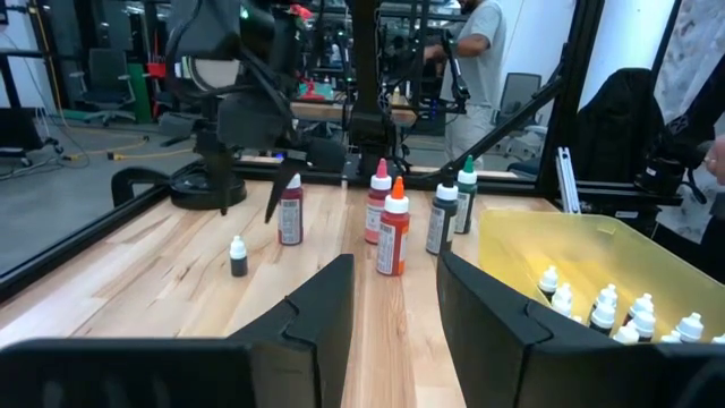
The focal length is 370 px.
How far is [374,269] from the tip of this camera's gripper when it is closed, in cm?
35.7

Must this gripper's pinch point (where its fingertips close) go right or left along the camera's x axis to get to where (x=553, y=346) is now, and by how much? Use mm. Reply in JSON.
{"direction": "right", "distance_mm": 19}

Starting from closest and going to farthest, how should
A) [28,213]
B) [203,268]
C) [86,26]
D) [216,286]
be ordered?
1. [216,286]
2. [203,268]
3. [28,213]
4. [86,26]

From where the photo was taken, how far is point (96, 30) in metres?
3.602

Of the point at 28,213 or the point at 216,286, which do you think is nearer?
the point at 216,286

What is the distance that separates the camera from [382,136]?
2.170 feet

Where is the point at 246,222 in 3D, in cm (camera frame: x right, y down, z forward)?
(-18.4, 2.4, 56.7)

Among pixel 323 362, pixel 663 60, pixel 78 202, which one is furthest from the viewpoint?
pixel 663 60

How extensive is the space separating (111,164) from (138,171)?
312.4cm

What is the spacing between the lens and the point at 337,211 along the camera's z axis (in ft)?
2.075

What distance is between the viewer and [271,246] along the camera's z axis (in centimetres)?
50.1

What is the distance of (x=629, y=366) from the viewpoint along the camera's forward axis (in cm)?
3.9

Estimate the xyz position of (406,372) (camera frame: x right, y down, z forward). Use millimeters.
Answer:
(34, 139, 308)

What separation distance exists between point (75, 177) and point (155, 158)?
60.3 cm

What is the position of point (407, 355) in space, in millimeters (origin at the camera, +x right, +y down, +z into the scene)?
(37, 132, 327)

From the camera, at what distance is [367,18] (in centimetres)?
54.2

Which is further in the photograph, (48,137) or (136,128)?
(136,128)

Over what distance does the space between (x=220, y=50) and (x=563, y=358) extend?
0.317 meters

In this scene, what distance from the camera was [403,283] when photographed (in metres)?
0.433

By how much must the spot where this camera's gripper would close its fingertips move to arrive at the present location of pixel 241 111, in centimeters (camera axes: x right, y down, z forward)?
(-12.5, -10.8, 23.1)

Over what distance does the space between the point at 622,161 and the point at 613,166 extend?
37mm

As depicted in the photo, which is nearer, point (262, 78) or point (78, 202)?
point (262, 78)

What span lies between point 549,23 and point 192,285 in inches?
154.06

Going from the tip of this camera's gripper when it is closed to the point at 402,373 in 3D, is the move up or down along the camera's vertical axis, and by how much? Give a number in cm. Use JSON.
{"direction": "down", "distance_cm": 12.0}

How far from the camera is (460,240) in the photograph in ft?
1.797

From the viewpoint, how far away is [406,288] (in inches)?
16.75

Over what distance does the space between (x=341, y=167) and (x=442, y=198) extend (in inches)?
6.23
